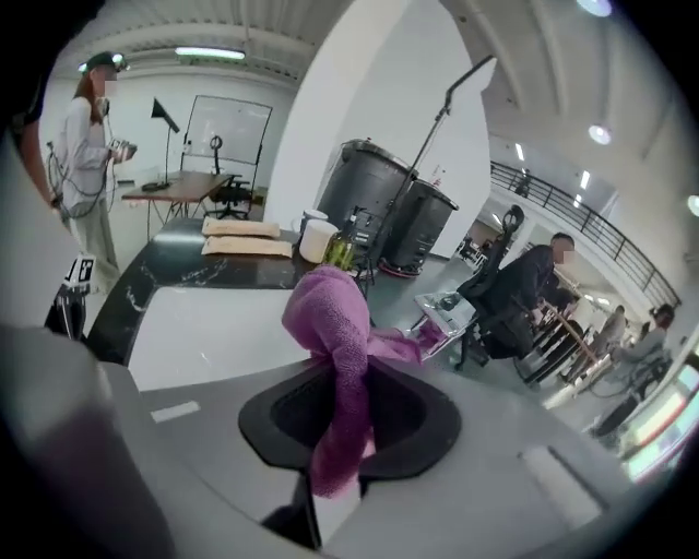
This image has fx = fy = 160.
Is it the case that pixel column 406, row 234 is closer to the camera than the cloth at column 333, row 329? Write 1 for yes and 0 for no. 0
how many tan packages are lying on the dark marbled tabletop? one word Two
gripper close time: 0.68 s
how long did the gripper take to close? The gripper took 0.68 s to close.
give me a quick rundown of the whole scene A purple cloth is bunched up at the gripper in front of a dark marbled tabletop holding two tan packages, some cup-like containers and a green bottle. Behind it is a large white room with two bins, a whiteboard and a desk. One person stands on the left and others are sitting at tables on the right.
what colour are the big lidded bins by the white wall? dark grey
